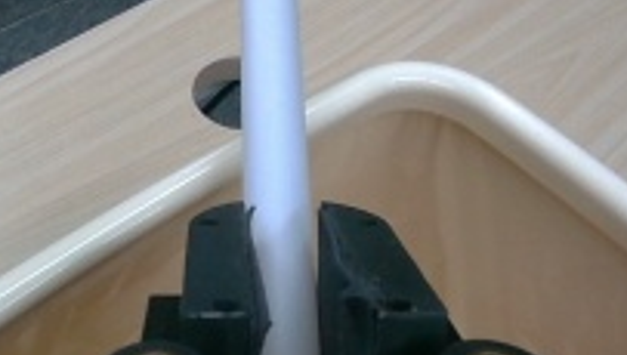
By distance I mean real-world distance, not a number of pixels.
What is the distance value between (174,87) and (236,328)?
28.2 cm

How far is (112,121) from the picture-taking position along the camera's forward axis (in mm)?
326

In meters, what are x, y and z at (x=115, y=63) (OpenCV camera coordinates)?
(-0.105, -0.060, 0.348)

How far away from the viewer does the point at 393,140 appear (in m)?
0.18

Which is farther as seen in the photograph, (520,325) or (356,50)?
(356,50)

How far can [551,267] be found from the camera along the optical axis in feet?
0.57

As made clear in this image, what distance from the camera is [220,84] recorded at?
354 mm

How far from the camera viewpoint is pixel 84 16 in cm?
124.5

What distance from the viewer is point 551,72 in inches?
15.38

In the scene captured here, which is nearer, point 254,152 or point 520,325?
point 254,152

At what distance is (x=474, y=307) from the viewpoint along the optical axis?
20.8 cm

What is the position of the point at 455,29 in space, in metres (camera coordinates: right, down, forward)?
(0.079, -0.084, 0.400)

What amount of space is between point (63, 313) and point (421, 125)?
0.321 ft

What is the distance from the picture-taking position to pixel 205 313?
0.08 m

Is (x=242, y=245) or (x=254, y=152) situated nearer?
(x=242, y=245)

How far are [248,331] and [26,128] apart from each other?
276 millimetres

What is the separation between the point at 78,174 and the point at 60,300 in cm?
19.5

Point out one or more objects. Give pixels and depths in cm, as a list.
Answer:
- white straw [270,78]: 13.3 cm
